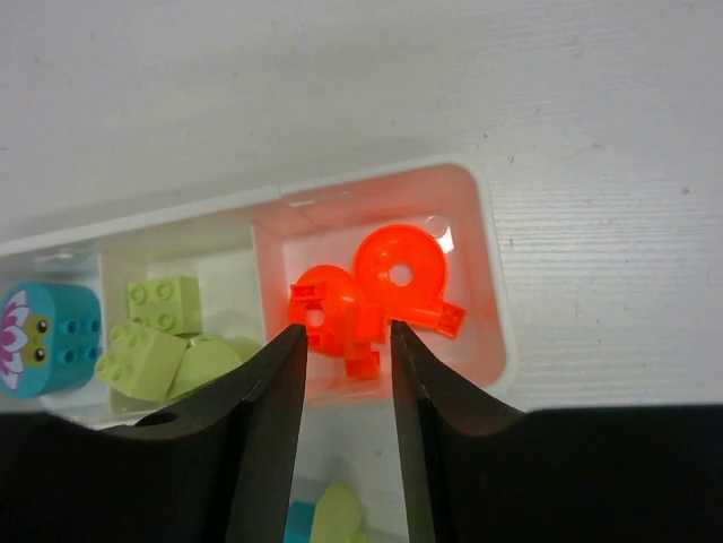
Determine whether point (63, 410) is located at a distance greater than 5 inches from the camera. Yes
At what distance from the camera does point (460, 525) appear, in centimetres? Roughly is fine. 6
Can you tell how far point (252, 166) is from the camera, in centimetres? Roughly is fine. 26
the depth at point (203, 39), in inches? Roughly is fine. 11
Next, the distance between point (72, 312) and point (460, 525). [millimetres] 254
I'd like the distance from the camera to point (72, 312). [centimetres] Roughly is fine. 25
